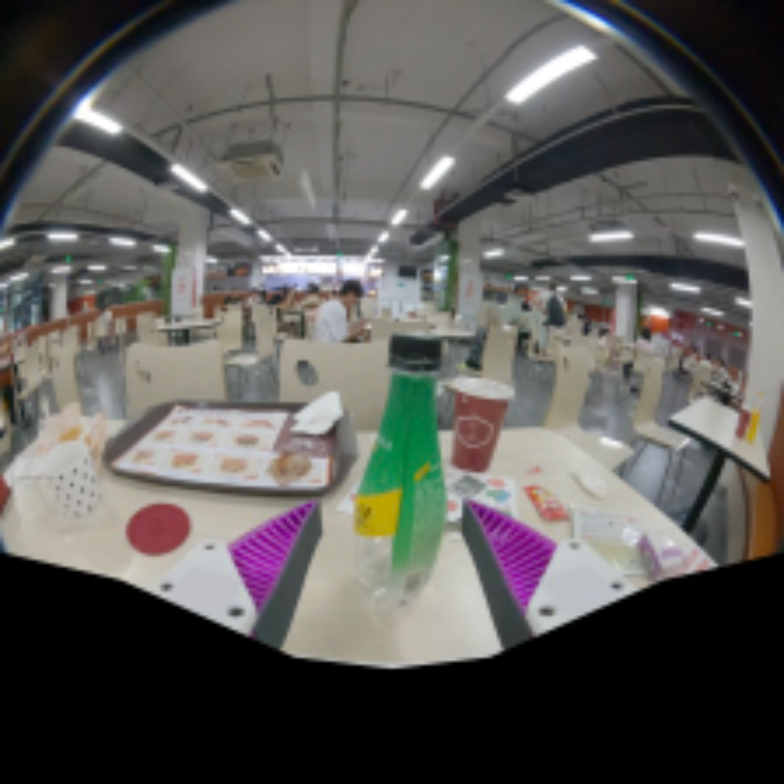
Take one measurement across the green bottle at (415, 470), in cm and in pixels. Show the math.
True size ≈ 4.2 cm
Edges: (369, 470), (442, 470)
Size in the image = 442 − 369 = 73 px
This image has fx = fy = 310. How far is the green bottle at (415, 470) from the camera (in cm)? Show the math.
Depth = focal length × true size / size in the image = 310 × 4.2 / 73 = 17.8 cm
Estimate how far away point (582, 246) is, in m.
5.778
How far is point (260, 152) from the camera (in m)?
2.614
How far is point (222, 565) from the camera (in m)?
0.073
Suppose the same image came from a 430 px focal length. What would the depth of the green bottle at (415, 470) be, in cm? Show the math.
Depth = focal length × true size / size in the image = 430 × 4.2 / 73 = 24.7 cm
